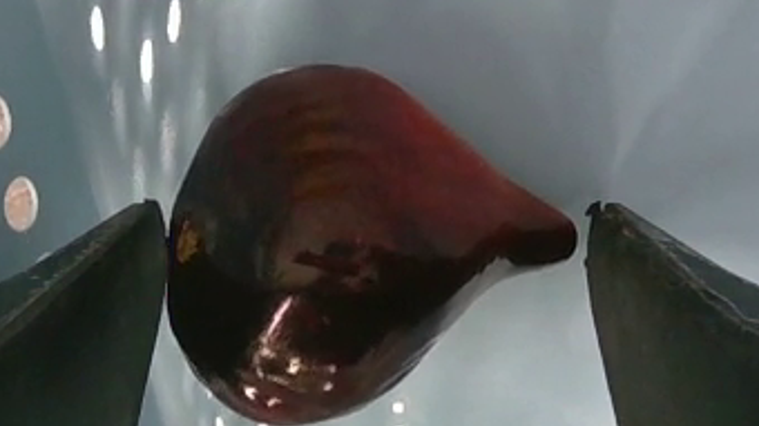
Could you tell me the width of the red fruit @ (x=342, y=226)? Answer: 2 inches
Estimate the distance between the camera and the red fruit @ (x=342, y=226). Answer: 5 inches
